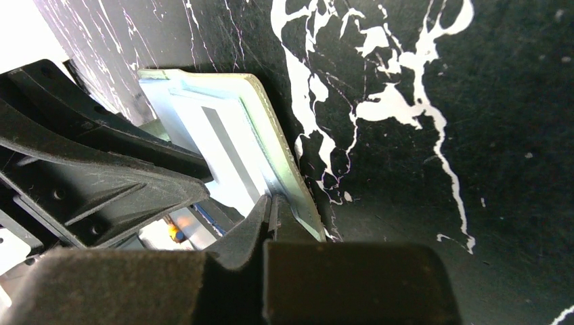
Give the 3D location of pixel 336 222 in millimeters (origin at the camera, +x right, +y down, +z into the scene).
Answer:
(22, 25, 129)

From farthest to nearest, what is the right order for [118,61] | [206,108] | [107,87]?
1. [107,87]
2. [118,61]
3. [206,108]

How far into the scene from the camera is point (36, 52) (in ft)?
1.686

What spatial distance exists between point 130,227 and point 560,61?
195mm

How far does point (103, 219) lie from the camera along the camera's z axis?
177 millimetres

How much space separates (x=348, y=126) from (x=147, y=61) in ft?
0.557

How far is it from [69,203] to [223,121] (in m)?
0.108

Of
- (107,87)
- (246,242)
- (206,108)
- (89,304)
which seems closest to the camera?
(89,304)

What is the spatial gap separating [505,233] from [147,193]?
165 mm

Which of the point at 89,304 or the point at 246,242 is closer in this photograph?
the point at 89,304

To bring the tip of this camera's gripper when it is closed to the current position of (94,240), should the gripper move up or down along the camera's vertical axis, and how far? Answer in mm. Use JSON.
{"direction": "down", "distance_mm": 27}

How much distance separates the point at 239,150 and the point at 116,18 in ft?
0.474

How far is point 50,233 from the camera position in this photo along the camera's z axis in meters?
0.169

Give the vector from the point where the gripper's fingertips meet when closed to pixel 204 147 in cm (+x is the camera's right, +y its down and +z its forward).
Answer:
(-3.9, -2.8, 1.8)

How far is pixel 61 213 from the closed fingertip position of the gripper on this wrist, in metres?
0.118

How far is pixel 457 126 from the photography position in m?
0.065

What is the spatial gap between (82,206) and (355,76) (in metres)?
0.169

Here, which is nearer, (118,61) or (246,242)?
(246,242)

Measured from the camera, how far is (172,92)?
6.17 inches

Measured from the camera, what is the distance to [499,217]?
0.069 m

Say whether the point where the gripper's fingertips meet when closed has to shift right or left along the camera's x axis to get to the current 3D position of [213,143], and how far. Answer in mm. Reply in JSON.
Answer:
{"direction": "left", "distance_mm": 31}

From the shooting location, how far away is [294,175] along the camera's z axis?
124mm

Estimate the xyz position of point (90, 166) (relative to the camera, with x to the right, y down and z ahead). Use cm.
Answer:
(-10.2, 0.0, 15.0)

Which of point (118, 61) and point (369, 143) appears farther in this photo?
point (118, 61)

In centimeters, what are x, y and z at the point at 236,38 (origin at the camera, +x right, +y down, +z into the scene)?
(-1.9, -4.7, 10.7)

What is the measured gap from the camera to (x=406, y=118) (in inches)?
2.88

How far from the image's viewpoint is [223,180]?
178 mm
